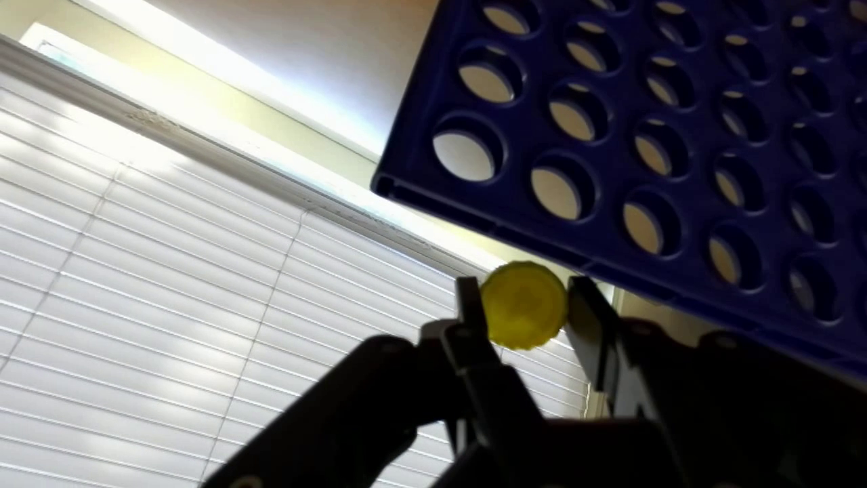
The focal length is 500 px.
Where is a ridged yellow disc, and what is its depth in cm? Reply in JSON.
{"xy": [523, 308], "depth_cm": 15.5}
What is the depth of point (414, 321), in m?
0.654
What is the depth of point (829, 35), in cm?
23.1
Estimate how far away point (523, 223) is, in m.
0.155
